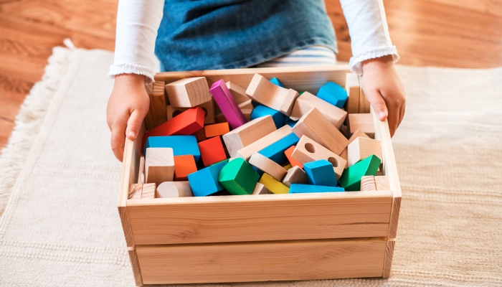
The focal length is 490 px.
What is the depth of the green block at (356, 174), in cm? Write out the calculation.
Edges: (344, 189), (378, 157)
Real span: about 6.8 cm
Apparent span = sqrt((378 - 344)^2 + (189 - 157)^2) = 47 px
Distance = focal length * real span / apparent span = 490 * 6.8 / 47 = 70.9 cm
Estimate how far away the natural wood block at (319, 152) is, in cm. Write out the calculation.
Edges: (296, 145), (342, 172)
Real span: about 8.2 cm
Apparent span = sqrt((342 - 296)^2 + (172 - 145)^2) = 53 px
Distance = focal length * real span / apparent span = 490 * 8.2 / 53 = 75.8 cm
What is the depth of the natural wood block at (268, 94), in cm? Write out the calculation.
Edges: (249, 84), (293, 104)
Real span: about 8.3 cm
Apparent span = sqrt((293 - 249)^2 + (104 - 84)^2) = 48 px
Distance = focal length * real span / apparent span = 490 * 8.3 / 48 = 84.7 cm
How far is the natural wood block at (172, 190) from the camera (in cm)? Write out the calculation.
Edges: (156, 190), (191, 189)
Real span: about 5.0 cm
Apparent span = sqrt((191 - 156)^2 + (190 - 189)^2) = 35 px
Distance = focal length * real span / apparent span = 490 * 5.0 / 35 = 70.0 cm
